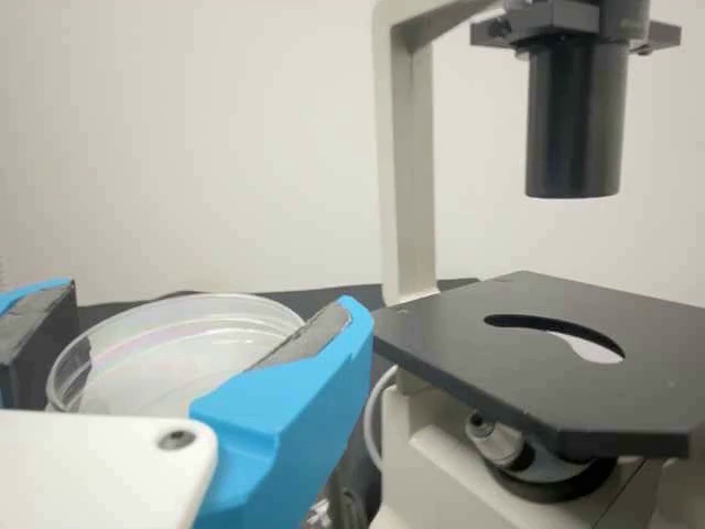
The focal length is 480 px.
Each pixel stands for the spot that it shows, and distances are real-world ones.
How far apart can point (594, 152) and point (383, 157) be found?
0.552ft

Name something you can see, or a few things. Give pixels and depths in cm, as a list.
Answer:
- black stage plate (551, 353): 25.8 cm

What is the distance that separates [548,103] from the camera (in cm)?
24.3

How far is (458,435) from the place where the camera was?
33.5 centimetres

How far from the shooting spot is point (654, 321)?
0.953 ft

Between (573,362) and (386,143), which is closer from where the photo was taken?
(573,362)

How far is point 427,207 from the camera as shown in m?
0.387

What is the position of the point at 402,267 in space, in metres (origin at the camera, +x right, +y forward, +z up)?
(0.040, 0.389, -0.003)

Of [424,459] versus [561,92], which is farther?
[424,459]

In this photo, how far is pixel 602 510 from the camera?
250mm

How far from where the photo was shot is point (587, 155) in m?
0.240

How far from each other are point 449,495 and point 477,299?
0.133 meters

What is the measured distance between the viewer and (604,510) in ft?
0.818

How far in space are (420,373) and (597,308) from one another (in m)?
0.142

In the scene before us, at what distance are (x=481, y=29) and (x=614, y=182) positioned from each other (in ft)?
0.337

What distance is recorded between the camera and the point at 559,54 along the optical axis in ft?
0.768

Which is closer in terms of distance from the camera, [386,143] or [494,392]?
[494,392]

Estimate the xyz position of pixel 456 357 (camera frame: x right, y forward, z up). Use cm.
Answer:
(5.6, 26.0, -5.1)
